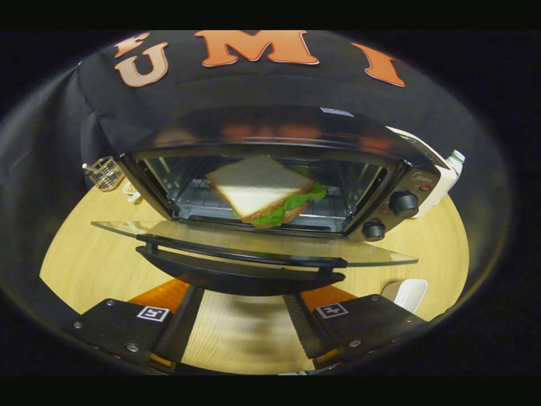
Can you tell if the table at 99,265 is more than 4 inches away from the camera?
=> yep
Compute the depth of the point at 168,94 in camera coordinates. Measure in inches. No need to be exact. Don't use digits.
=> nineteen inches
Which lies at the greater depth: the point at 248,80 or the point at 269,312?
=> the point at 248,80
